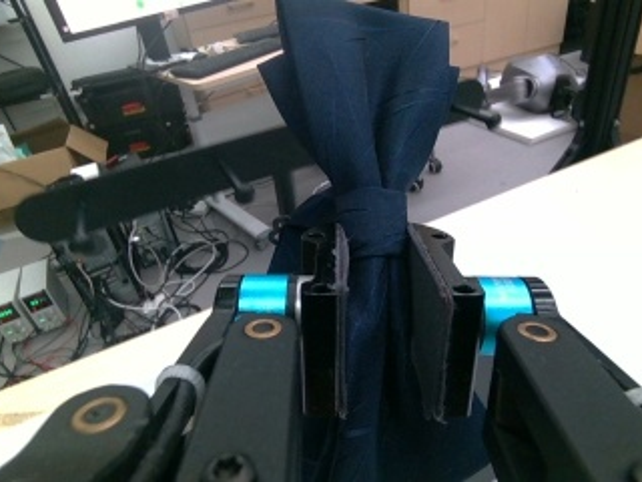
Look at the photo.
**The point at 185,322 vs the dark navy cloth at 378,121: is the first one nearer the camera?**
No

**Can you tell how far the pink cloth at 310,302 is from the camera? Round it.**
Not found

